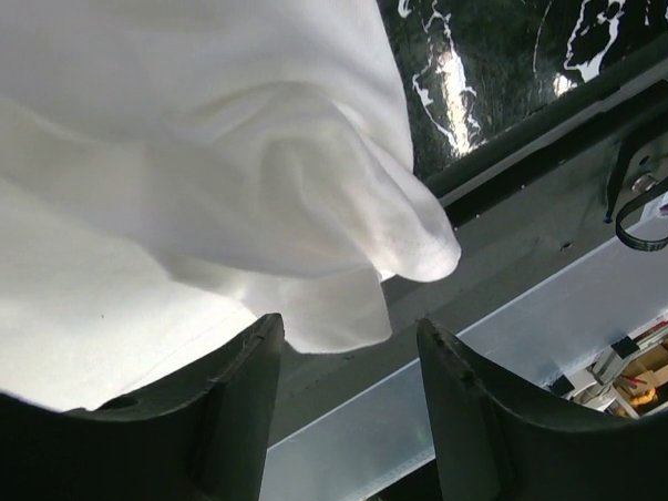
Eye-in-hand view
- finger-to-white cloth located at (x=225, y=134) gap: 8 centimeters.
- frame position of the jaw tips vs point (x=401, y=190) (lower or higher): Lower.
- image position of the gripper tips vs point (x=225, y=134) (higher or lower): Lower.
